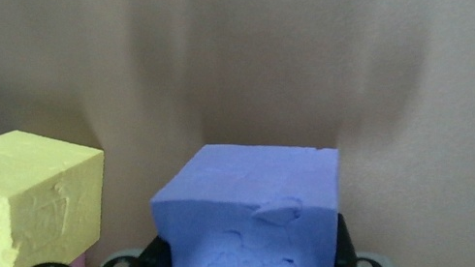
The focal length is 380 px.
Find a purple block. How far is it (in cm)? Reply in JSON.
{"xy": [245, 218], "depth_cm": 11.7}
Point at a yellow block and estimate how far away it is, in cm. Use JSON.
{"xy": [34, 185], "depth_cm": 16.9}
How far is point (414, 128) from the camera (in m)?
0.182
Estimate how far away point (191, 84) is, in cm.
19.7
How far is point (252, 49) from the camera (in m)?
0.188
